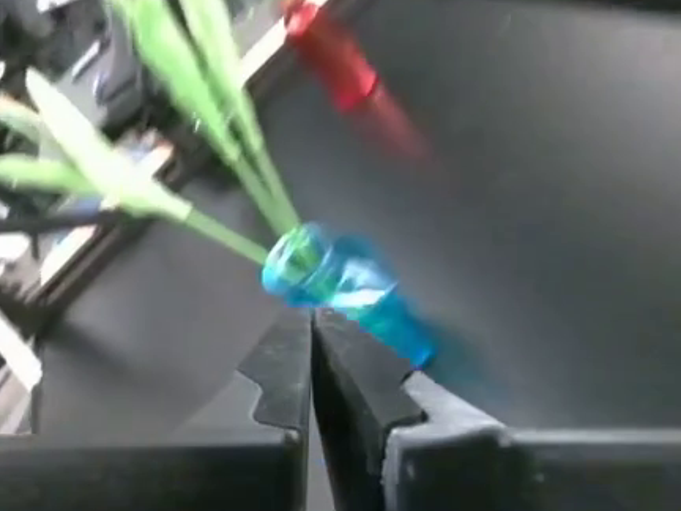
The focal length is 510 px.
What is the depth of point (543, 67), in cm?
43.6
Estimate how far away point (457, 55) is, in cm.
52.0
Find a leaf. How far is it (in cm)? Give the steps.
Position in the image: (109, 169)
Endpoints: (80, 174), (108, 142)
Size in pixels = √((108 − 80)² + (174 − 142)²) = 43 px
Real size ≈ 2.3 cm
Depth = focal length × real size ÷ size in pixels = 510 × 2.3 ÷ 43 = 27.3 cm
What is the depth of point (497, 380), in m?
0.311
